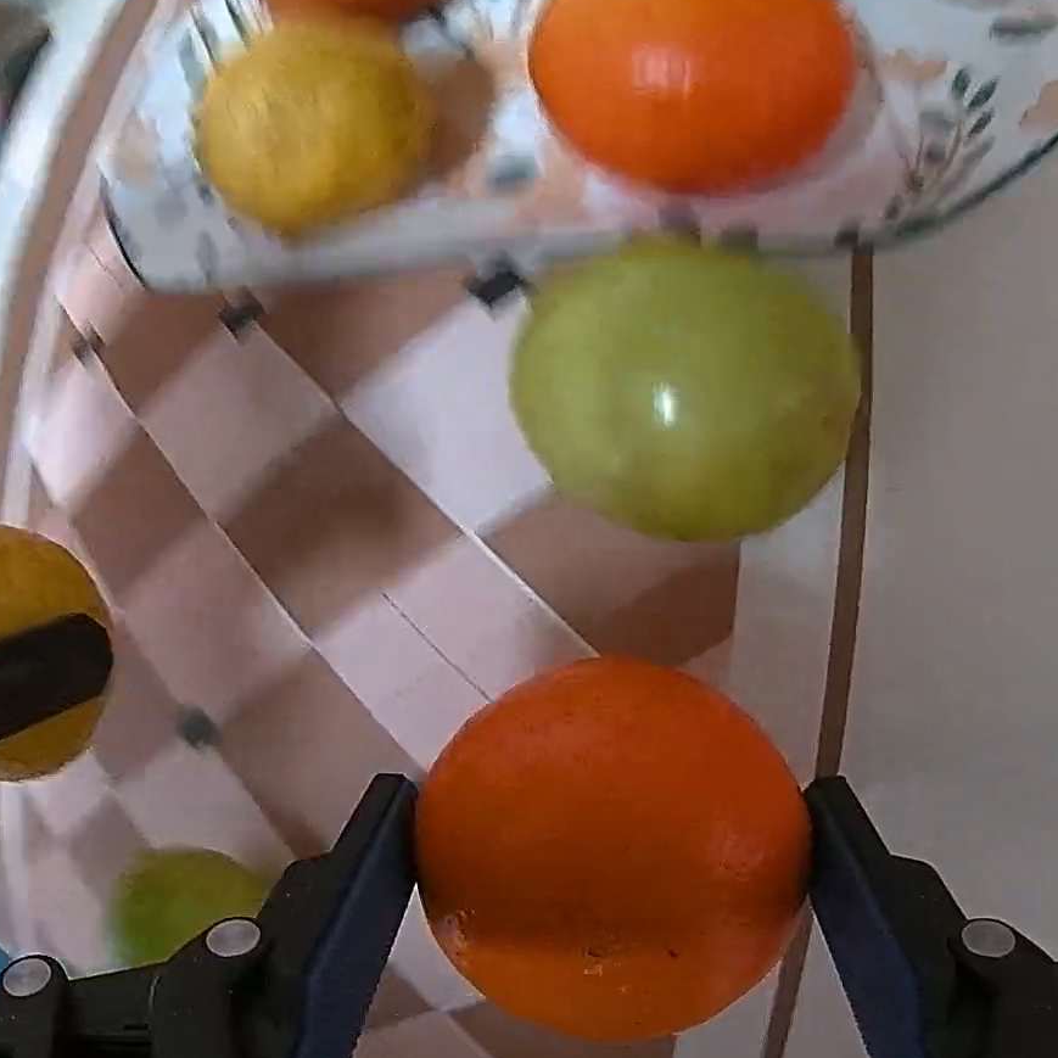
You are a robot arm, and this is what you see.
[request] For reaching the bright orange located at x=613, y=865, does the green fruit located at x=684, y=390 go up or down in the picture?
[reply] down
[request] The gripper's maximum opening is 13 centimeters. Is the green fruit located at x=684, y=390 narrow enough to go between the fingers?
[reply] yes
